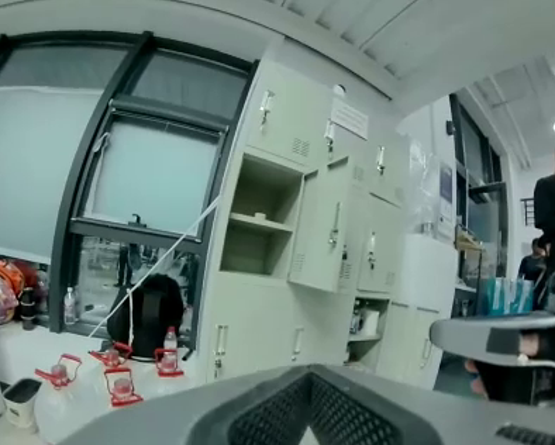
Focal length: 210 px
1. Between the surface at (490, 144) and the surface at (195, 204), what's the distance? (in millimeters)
6499 mm
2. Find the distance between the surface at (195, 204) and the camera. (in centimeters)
140.3 cm
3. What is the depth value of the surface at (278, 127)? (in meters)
0.821 m
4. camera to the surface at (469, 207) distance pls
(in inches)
107.6 in
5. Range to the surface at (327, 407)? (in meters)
0.073 m
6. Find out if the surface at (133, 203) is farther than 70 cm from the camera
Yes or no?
yes
